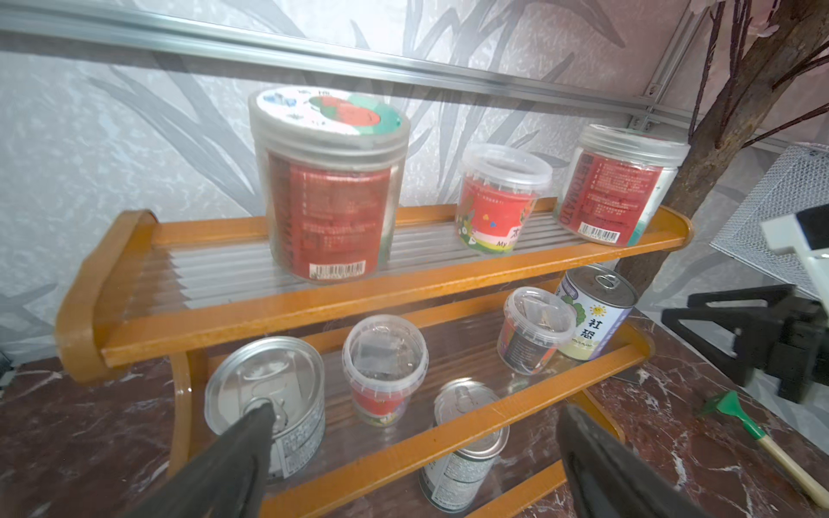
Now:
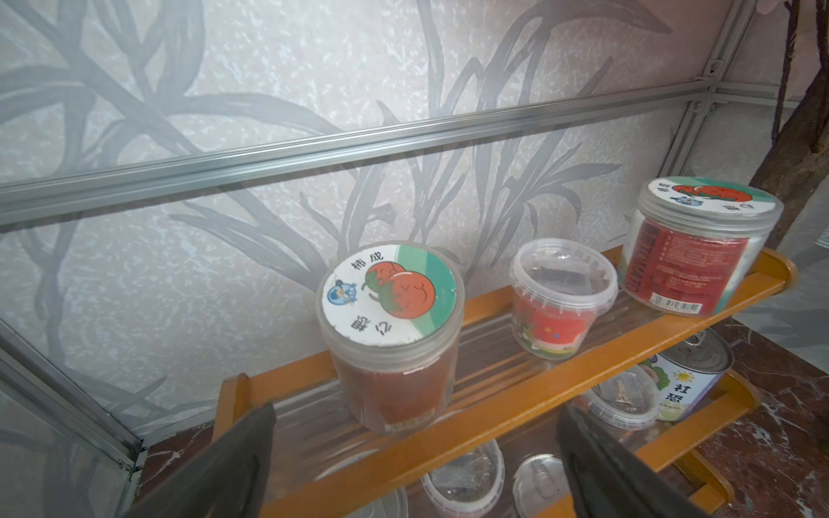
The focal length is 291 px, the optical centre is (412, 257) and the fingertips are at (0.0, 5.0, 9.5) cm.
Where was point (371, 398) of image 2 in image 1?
[297, 212]
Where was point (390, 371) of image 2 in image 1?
[322, 166]
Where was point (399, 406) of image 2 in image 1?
[327, 235]
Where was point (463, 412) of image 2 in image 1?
[396, 275]
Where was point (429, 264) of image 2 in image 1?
[379, 107]
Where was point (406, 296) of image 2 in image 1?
[350, 115]
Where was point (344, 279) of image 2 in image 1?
[285, 94]
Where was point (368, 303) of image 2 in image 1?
[307, 110]
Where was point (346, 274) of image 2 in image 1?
[289, 93]
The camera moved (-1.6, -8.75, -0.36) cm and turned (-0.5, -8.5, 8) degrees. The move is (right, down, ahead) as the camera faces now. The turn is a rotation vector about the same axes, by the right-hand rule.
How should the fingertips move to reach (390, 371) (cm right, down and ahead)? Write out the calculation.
Same point in image 1: (322, 166)
Lens distortion: small
Without the rotation = (322, 166) rotated by (0.5, 8.5, -8) degrees = (356, 177)
Shift in y = 177 - 371 = -194 px
Pixels from centre = 177 - 257 = -80 px
Depth = (focal length * move down - pixels from centre * move ahead) / shift = (291 * (-8.75) - (-80) * (-0.36)) / (-194) = (-2546.25 - 28.8) / (-194) = -2575.05 / (-194) = 13.3 cm
Right of the camera: about -1.0 cm
Down from the camera: about 4.9 cm
From the fingertips = (right, down, depth) - fingertips = (-1.0, 4.9, 13.3) - (0.0, 5.0, 9.5) = (-1.0, -0.1, 3.8) cm
Between the fingers? no
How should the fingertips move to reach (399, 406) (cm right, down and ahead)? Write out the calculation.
Same point in image 1: (327, 235)
Lens distortion: small
Without the rotation = (327, 235) rotated by (0.5, 8.5, -8) degrees = (370, 242)
Shift in y = 242 - 406 = -164 px
Pixels from centre = 242 - 257 = -15 px
Depth = (focal length * move down - pixels from centre * move ahead) / shift = (291 * (-8.75) - (-15) * (-0.36)) / (-164) = (-2546.25 - 5.4) / (-164) = -2551.65 / (-164) = 15.6 cm
Right of the camera: about -0.7 cm
Down from the camera: about 7.5 cm
From the fingertips = (right, down, depth) - fingertips = (-0.7, 7.5, 15.6) - (0.0, 5.0, 9.5) = (-0.7, 2.5, 6.1) cm
Between the fingers? no
